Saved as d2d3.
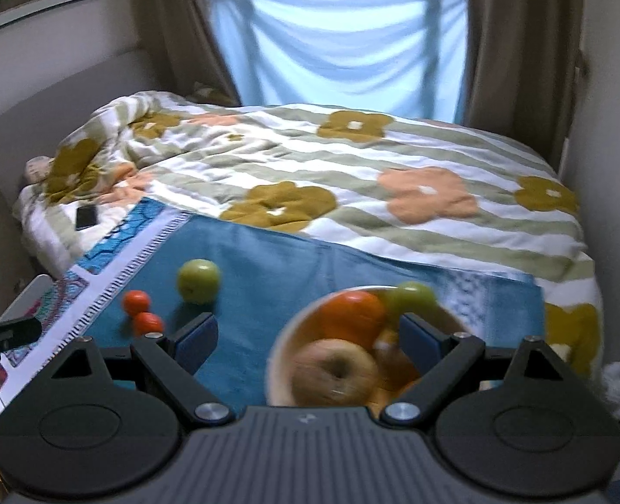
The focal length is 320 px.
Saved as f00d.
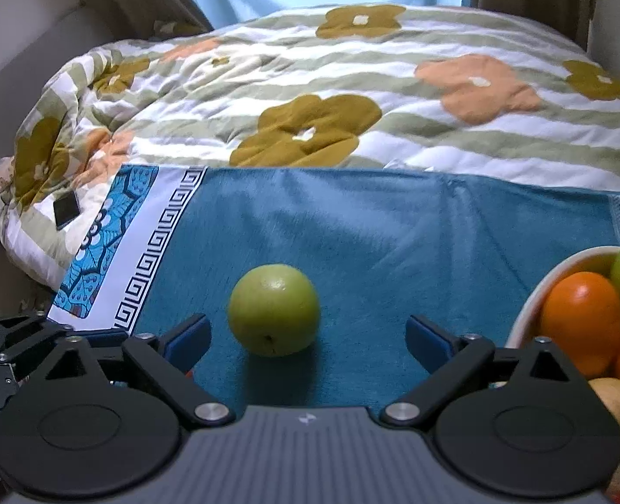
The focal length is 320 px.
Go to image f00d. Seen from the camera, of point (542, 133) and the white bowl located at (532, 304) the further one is point (542, 133).
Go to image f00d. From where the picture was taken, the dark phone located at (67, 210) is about 65.6 centimeters away.
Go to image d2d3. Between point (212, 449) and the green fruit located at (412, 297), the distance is 26.3 centimeters.
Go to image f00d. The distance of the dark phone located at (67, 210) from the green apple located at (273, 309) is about 78.5 centimeters.
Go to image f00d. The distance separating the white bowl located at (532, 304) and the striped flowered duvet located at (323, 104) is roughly 57.8 centimeters.
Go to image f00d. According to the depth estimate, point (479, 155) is 49.3 centimeters from the camera.
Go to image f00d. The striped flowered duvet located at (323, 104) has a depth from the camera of 61.1 centimeters.
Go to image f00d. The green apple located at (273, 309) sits 16.9 centimeters from the camera.
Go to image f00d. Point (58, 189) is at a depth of 70.8 centimeters.
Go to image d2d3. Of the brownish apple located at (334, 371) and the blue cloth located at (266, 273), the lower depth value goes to the brownish apple.
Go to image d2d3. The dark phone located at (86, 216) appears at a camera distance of 86.5 centimeters.
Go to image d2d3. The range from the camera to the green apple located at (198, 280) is 34.7 centimeters.
